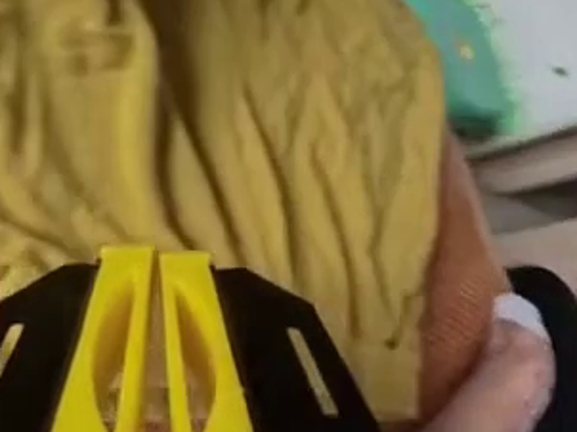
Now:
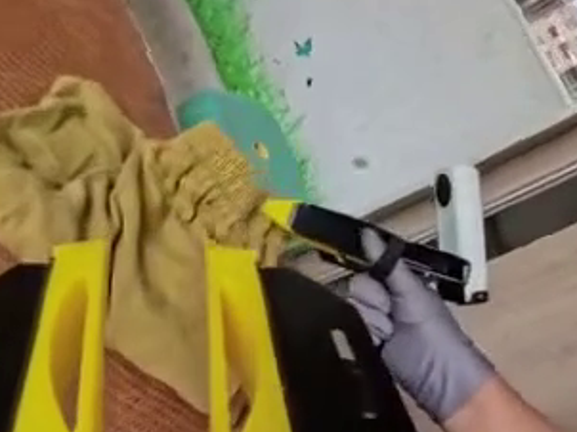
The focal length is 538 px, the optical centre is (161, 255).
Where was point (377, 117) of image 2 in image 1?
out of view
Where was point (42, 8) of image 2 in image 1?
out of view
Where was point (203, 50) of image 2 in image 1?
out of view
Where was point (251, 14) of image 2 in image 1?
out of view
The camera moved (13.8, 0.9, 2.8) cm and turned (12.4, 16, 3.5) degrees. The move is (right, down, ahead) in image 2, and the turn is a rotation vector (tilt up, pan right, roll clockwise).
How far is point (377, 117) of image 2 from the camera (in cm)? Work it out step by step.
Match in image 1: out of view, so can't triangulate
Depth by eye ≈ 194.4 cm
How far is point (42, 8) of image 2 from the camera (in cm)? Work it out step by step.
Match in image 1: out of view, so can't triangulate
Depth by eye ≈ 81.0 cm
